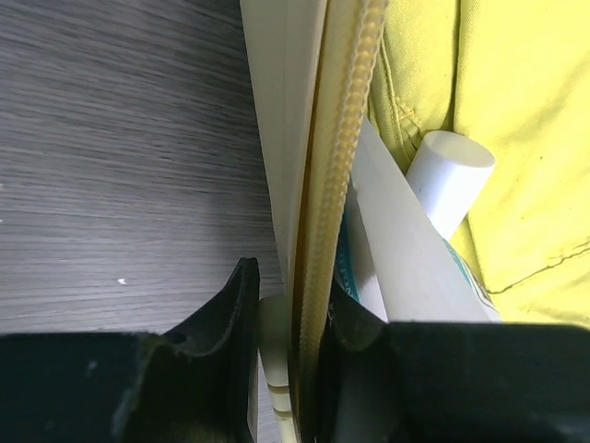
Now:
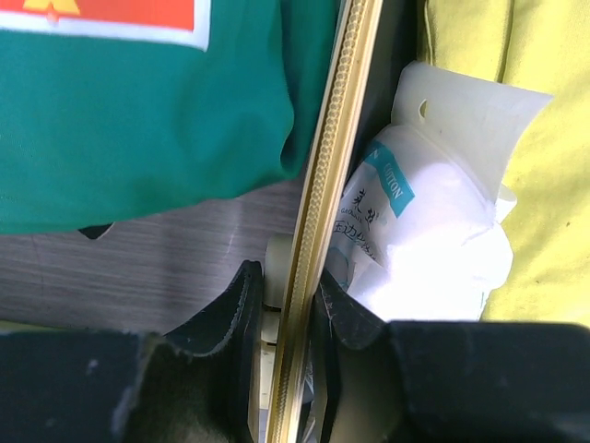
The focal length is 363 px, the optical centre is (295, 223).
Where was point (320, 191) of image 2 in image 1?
moved
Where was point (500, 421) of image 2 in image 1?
on the gripper
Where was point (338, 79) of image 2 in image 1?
moved
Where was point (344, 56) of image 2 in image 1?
moved
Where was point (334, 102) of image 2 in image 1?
moved
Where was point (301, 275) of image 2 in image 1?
moved
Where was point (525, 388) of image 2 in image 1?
on the gripper
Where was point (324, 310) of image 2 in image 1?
on the gripper
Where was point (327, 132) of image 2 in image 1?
moved
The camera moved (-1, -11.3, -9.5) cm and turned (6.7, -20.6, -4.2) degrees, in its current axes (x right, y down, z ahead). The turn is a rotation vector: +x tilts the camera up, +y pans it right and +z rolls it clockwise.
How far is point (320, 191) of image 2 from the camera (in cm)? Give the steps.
In image 1: it moved, so can't triangulate
Depth ≈ 9.4 cm
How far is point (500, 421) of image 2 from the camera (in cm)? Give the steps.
In image 1: it moves with the camera, so can't triangulate
Depth ≈ 3.0 cm
